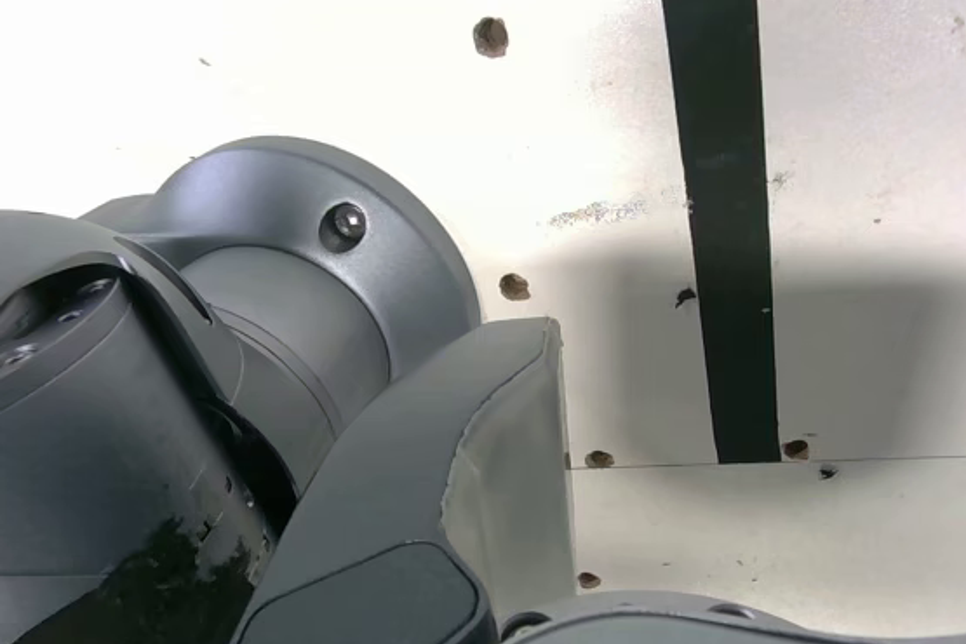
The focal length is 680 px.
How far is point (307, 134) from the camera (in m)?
0.183
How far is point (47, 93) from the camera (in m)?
0.189
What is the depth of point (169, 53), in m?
0.176
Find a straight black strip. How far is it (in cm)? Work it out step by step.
Position in the image: (726, 228)
Edges: (689, 217), (767, 212)
Span in pixels = √((767 − 689)² + (217 − 212)²) = 78 px
Actual span ≈ 2.0 cm
Depth = focal length × actual span / span in pixels = 680 × 2.0 / 78 = 17.4 cm
